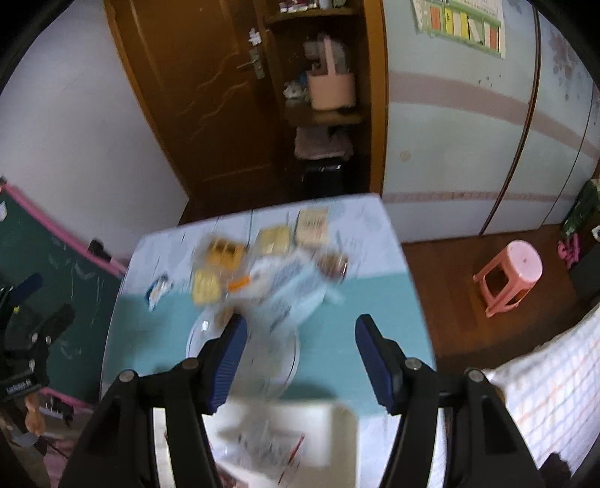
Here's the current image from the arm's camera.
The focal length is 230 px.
From the camera's viewpoint, the closer of the table located at [375, 300] and the snacks located at [262, 262] is the table.
Comparing how far the point at [312, 238] and the point at [326, 180] are from the camera, the farther is the point at [326, 180].
The point at [292, 190] is at a depth of 148.5cm.
Relative to the camera, the point at [372, 265] sits at a depth of 38.5cm.
